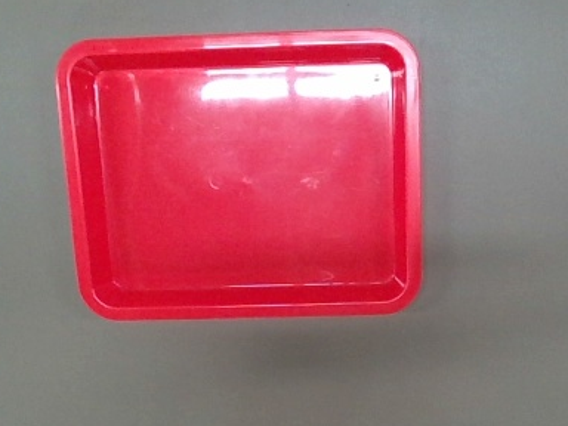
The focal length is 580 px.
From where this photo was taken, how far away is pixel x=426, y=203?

roughly 0.555 metres

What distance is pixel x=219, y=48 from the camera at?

roughly 0.530 metres

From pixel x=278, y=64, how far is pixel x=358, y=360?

roughly 0.304 metres

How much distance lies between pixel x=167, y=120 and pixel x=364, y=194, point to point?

roughly 0.203 metres

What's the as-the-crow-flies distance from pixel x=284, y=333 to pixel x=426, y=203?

roughly 0.195 metres

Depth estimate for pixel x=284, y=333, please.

roughly 0.585 metres

